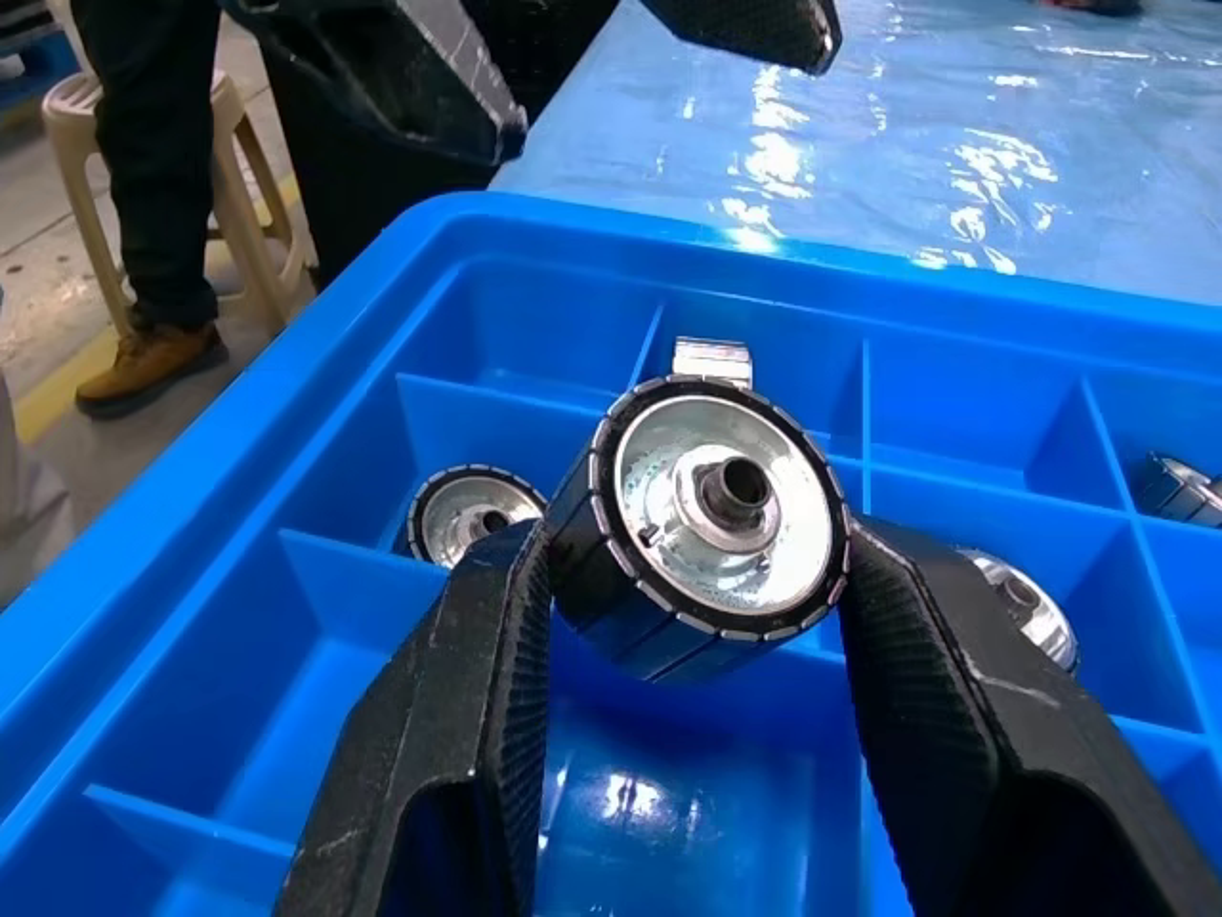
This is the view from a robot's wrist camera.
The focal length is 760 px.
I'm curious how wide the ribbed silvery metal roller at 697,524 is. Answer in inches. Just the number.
1.3
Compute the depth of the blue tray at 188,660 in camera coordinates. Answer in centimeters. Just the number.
11.7
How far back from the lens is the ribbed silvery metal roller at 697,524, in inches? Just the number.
3.4
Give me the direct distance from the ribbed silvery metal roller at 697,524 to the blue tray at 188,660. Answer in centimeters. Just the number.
8.6
